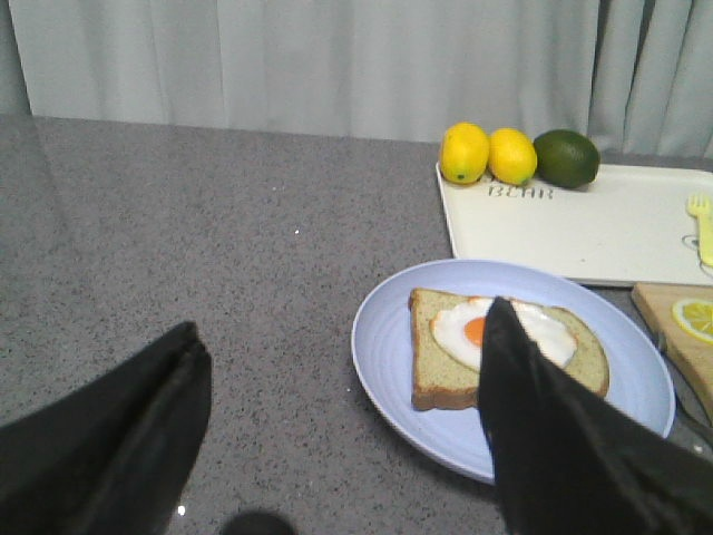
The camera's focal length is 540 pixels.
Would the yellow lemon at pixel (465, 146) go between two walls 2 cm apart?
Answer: No.
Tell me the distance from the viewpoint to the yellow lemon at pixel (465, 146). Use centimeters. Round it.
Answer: 66 cm.
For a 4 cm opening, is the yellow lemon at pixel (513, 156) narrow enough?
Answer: No.
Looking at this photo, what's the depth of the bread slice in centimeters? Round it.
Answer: 38 cm.
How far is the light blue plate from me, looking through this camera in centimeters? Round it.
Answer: 39 cm.
